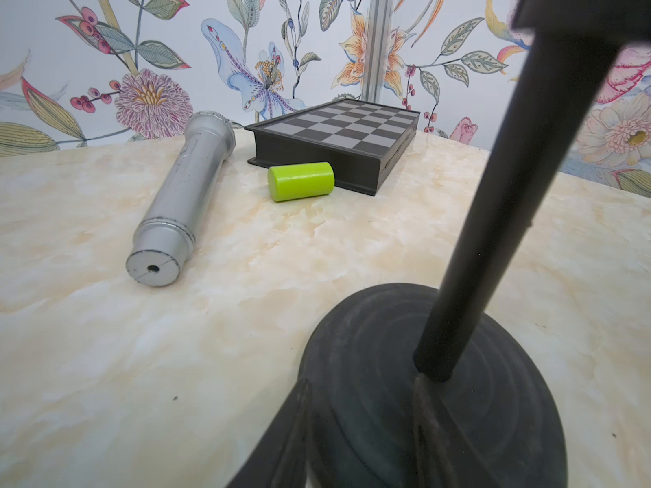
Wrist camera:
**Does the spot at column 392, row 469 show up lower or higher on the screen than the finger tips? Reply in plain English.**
In the 2D image, the spot at column 392, row 469 appears lower than the finger tips.

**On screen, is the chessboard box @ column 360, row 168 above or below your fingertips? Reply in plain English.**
In the image, the chessboard box @ column 360, row 168 is above the fingertips.

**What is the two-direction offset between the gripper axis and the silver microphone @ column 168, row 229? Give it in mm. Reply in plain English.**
Go 114 millimeters to the left and 20 millimeters up.

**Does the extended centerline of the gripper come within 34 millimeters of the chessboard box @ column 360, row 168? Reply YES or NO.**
YES.

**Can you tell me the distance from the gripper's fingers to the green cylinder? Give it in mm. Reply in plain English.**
Approximately 189 millimeters.

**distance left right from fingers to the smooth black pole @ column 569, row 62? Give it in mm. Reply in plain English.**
Roughly 37 millimeters to the right.

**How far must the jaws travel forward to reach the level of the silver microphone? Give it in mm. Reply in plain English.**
Something like 83 millimeters.

